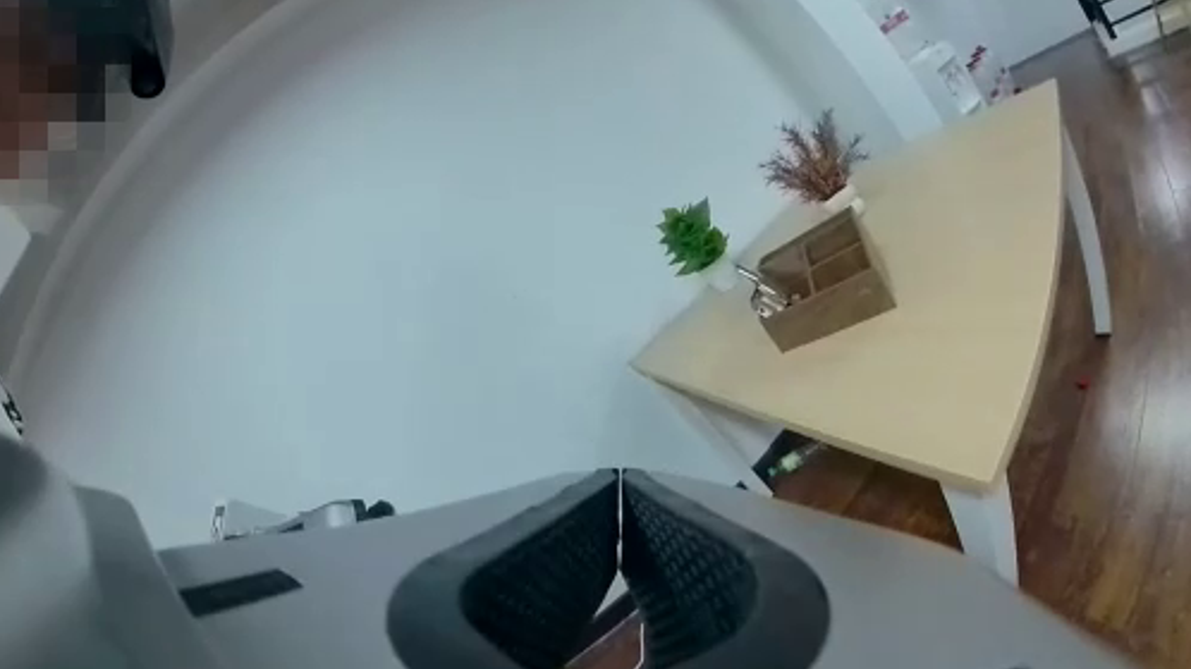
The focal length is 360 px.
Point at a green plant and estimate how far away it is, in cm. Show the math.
Location: (694, 237)
Edge pixels: (678, 206), (706, 269)
Apparent span = √((706 − 678)² + (269 − 206)²) = 69 px
True span ≈ 19.4 cm
Distance from the camera = focal length × true span ÷ apparent span = 360 × 19.4 ÷ 69 = 101.2 cm
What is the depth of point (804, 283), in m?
0.57
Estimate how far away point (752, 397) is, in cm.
53.3
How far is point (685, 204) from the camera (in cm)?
125.7
